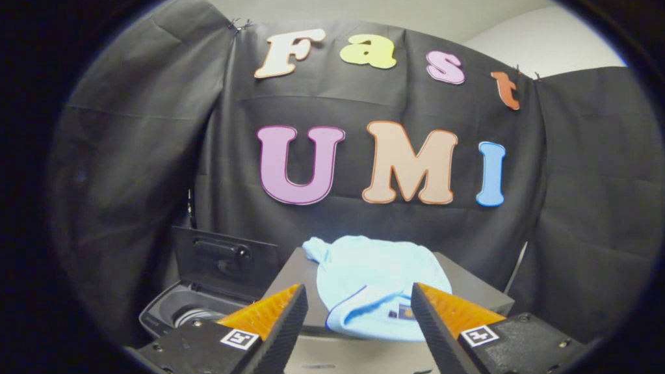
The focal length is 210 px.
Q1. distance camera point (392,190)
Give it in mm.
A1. 666 mm

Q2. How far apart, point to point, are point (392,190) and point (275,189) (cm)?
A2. 38.9 cm

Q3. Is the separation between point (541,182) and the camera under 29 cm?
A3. No

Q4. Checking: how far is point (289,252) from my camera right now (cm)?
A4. 71.3 cm

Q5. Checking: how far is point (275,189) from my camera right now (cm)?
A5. 71.4 cm

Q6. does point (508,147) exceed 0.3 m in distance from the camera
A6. Yes

